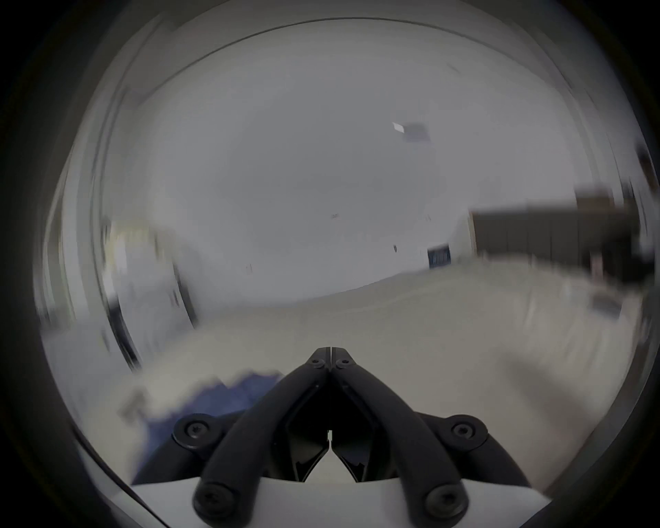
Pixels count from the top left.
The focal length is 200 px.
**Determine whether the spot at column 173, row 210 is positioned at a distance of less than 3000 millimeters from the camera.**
yes

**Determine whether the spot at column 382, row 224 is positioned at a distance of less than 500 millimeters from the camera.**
no

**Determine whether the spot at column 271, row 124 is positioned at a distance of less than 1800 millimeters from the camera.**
yes

